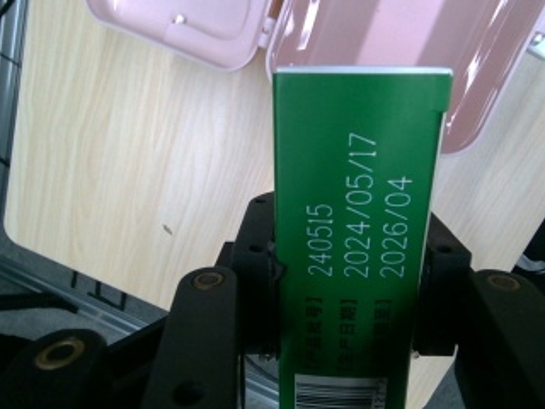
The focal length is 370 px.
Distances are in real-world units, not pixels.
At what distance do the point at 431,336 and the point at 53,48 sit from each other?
0.496 meters

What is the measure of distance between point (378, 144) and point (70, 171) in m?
0.487

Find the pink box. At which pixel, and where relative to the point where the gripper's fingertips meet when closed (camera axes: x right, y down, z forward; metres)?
(470, 51), offset (0.170, -0.153, 0.223)

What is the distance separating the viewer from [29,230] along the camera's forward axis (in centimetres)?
51.5

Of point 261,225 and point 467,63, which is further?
point 467,63

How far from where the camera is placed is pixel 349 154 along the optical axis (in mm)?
69

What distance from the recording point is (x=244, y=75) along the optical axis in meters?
0.391

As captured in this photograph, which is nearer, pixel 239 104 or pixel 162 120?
pixel 239 104

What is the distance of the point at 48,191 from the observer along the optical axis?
49.0 cm

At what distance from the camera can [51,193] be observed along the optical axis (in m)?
0.490

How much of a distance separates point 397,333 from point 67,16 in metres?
0.483

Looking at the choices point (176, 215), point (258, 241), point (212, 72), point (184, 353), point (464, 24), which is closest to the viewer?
point (184, 353)

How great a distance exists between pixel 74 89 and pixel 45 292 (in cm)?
118.5

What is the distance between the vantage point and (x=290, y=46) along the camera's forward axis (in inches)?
14.65

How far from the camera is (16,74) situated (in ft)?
3.816

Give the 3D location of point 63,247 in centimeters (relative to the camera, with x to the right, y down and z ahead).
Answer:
(-27.5, 5.8, 51.0)

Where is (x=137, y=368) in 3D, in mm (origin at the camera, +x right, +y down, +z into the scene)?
(-25, 30, 69)

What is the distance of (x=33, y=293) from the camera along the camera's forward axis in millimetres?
1340
